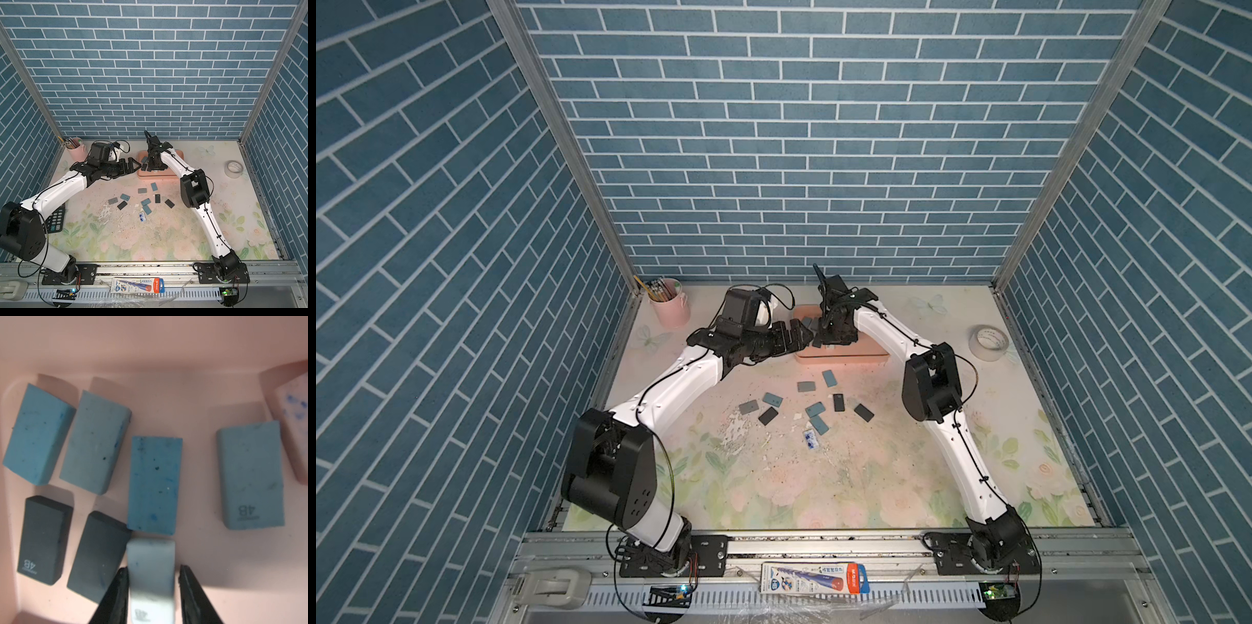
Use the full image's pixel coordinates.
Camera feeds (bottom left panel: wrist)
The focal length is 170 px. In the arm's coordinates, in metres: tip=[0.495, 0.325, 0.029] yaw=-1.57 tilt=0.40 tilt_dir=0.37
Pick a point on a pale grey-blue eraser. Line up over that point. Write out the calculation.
Pale grey-blue eraser: at (151, 555)
Spot straight below the gripper: (150, 573)
Gap right in the picture ≈ 0.001 m
Gap up in the picture ≈ 0.012 m
Picture right, in the arm's axes = (cos(yaw), sin(yaw)) = (cos(-1.57), sin(-1.57)) = (0.001, -1.000)
Picture up, in the arm's axes = (-sin(yaw), cos(yaw)) = (1.000, 0.001)
Move = gap right · picture right + gap up · picture up = 0.001 · (0.001, -1.000) + 0.012 · (1.000, 0.001) = (0.012, -0.001) m
Target = tip + move = (0.495, 0.325) + (0.012, -0.001) = (0.507, 0.324) m
Distance to move = √(0.012² + (-0.001)²) = 0.012 m
Lined up already (within 0.02 m)? 0.012 < 0.02, so yes
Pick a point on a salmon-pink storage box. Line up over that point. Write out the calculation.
Salmon-pink storage box: at (247, 569)
Spot straight below the gripper: (150, 573)
Gap right in the picture ≈ 0.053 m
Gap up in the picture ≈ 0.002 m
Picture right, in the arm's axes = (cos(yaw), sin(yaw)) = (cos(-1.57), sin(-1.57)) = (0.001, -1.000)
Picture up, in the arm's axes = (-sin(yaw), cos(yaw)) = (1.000, 0.001)
Move = gap right · picture right + gap up · picture up = 0.053 · (0.001, -1.000) + 0.002 · (1.000, 0.001) = (0.002, -0.053) m
Target = tip + move = (0.495, 0.325) + (0.002, -0.053) = (0.497, 0.272) m
Distance to move = √(0.002² + (-0.053)²) = 0.053 m
Lined up already (within 0.02 m)? 0.053 ≥ 0.02, so no
